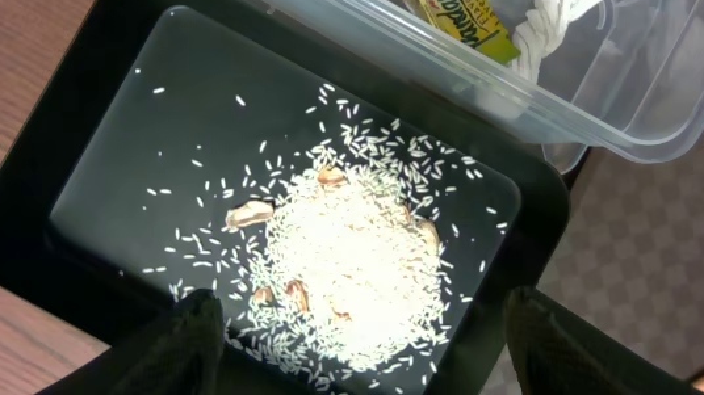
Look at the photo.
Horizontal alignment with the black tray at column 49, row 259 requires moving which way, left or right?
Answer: left
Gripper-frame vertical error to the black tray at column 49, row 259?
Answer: 91 millimeters down
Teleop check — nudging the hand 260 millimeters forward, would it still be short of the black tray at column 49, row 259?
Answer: no
